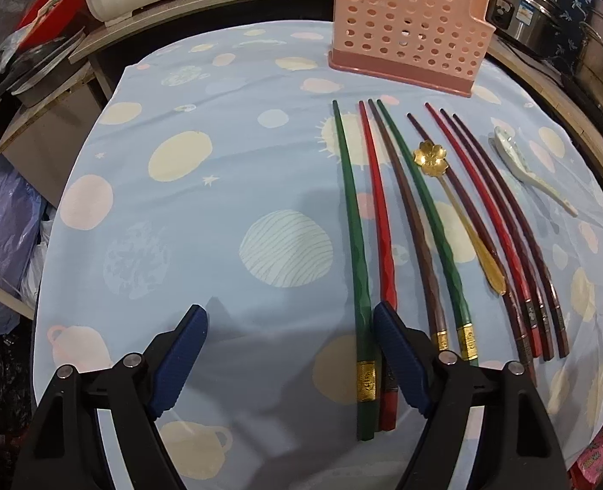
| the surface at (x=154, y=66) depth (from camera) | 26 cm. |
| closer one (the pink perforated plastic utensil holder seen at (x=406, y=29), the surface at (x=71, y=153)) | The pink perforated plastic utensil holder seen at (x=406, y=29). |
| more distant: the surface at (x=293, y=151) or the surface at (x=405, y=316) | The surface at (x=293, y=151). |
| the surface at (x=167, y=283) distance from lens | 13 cm. |
